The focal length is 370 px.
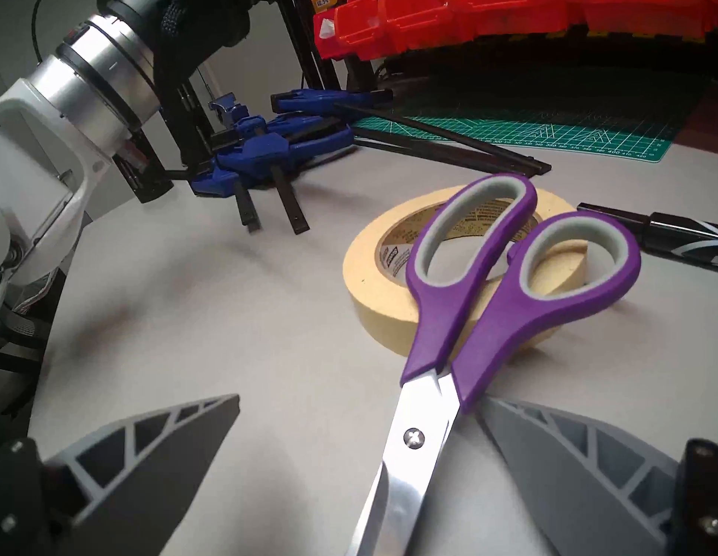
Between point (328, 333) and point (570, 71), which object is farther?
point (570, 71)

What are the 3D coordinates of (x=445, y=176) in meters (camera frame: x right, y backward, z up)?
(0.070, -0.294, 0.084)

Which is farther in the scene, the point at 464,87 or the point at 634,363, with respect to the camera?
the point at 464,87

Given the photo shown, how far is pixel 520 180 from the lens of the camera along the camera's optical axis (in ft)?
0.49

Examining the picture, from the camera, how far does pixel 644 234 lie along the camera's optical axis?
155 mm

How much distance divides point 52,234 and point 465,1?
0.35 metres

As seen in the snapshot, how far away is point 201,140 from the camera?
22.40 inches

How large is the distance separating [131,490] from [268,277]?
19.8 centimetres

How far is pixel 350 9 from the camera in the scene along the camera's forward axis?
1.423 feet

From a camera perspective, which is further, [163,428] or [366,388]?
[366,388]

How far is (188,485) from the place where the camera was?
79 millimetres

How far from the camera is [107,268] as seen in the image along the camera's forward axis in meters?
0.40

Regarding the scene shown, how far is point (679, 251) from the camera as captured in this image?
145mm

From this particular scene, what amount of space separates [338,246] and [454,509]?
18.5 cm

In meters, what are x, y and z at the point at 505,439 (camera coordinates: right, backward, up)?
(0.040, -0.093, -0.044)

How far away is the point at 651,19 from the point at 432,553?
0.31 metres

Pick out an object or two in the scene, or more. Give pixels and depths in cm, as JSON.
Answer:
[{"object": "cream tape roll", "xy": [384, 297], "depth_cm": 15.6}, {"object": "purple-handled scissors", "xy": [467, 297], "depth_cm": 12.3}]

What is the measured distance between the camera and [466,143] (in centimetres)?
30.2
